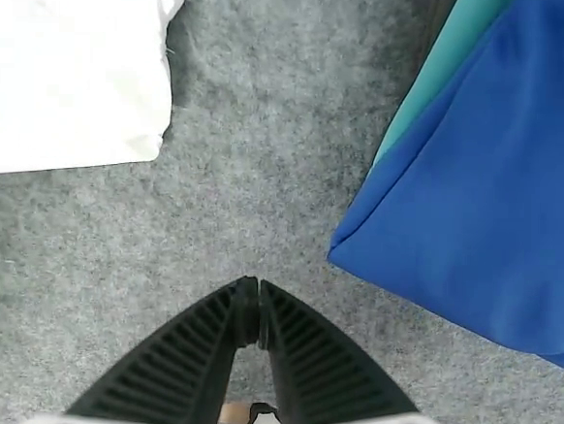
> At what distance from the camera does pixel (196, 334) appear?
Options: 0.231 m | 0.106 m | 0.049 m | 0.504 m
0.106 m
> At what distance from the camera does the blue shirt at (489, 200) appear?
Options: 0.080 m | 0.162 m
0.162 m
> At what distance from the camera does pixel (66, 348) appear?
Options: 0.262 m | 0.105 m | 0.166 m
0.262 m
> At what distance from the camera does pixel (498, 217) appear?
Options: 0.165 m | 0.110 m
0.165 m
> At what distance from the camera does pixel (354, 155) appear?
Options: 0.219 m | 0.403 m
0.219 m
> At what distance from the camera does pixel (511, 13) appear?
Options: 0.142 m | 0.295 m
0.142 m
